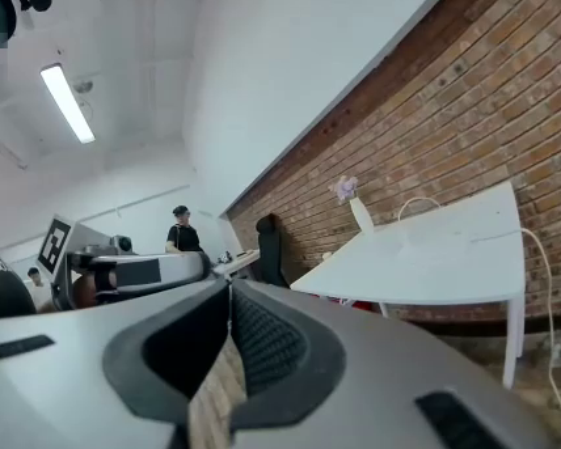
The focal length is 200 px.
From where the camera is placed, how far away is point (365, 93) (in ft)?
2.81

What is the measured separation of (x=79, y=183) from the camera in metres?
2.02

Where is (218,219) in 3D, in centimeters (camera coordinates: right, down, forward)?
(-98.9, -6.6, 307.5)

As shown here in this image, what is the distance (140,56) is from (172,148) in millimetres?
1758

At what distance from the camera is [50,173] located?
1.74 metres

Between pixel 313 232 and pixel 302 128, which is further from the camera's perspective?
pixel 313 232

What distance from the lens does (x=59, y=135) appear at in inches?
59.09

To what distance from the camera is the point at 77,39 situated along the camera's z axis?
652 millimetres

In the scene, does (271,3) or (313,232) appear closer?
(271,3)

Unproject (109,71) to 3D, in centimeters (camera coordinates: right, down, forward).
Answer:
(-175.1, -159.6, 116.3)

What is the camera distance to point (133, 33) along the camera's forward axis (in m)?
0.96

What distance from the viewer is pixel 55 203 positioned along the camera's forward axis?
179.2cm

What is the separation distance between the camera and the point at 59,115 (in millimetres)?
1251

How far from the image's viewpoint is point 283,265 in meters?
2.23

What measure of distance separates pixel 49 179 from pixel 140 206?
1.73 meters

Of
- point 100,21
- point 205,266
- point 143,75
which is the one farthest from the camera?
point 143,75

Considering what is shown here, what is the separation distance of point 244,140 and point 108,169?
252.6 cm

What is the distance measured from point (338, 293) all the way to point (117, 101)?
2.93 m

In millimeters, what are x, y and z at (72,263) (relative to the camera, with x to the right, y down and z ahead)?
(-175, 46, 115)

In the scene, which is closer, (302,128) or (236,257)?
(302,128)

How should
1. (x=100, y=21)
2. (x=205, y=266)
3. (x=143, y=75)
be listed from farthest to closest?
(x=143, y=75)
(x=100, y=21)
(x=205, y=266)

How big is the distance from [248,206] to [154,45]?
214.5 centimetres

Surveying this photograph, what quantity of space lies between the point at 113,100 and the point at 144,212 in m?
1.71
